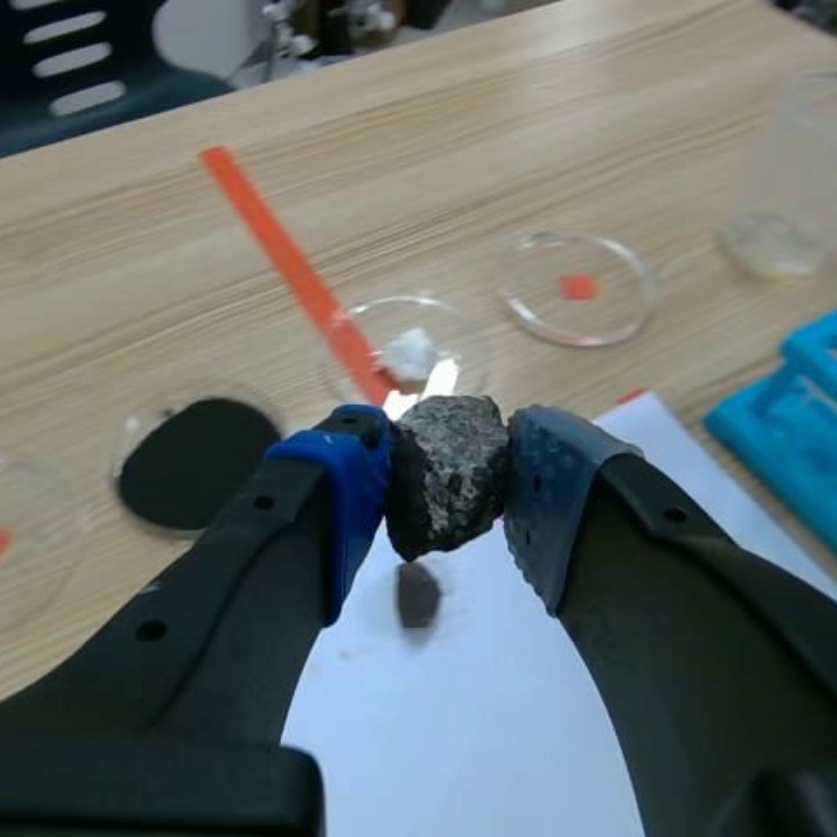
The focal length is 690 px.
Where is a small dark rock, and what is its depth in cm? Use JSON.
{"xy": [417, 598], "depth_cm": 28.0}
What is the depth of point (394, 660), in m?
0.28
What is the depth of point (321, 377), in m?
0.37
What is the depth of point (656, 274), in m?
0.42
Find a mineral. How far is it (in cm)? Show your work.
Location: (450, 457)
Endpoints: (448, 396), (448, 550)
Size in the image = 550 − 396 = 154 px
True size ≈ 3.3 cm
Depth = focal length × true size ÷ size in the image = 690 × 3.3 ÷ 154 = 14.8 cm
